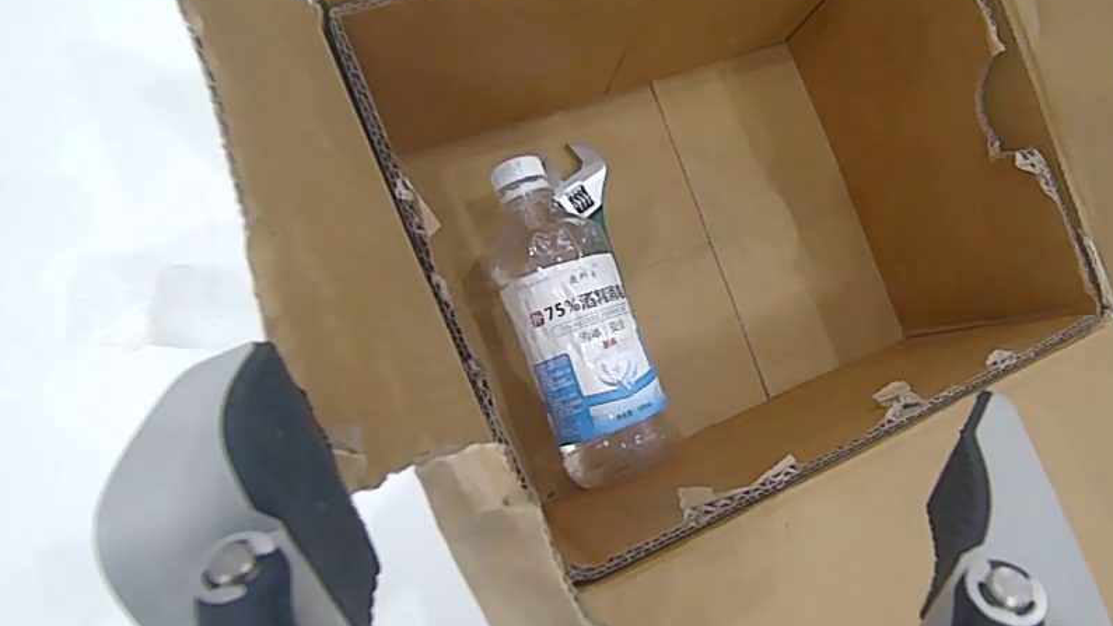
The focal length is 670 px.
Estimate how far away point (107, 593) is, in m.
0.339
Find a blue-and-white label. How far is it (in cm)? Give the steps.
Pixel: (576, 321)
Edges: (554, 266), (614, 431)
Span in pixels = √((614 − 554)² + (431 − 266)²) = 176 px
Physical span ≈ 9.1 cm
Distance = focal length × physical span / span in pixels = 670 × 9.1 / 176 = 34.6 cm
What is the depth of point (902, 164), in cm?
41.2
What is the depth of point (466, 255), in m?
0.398
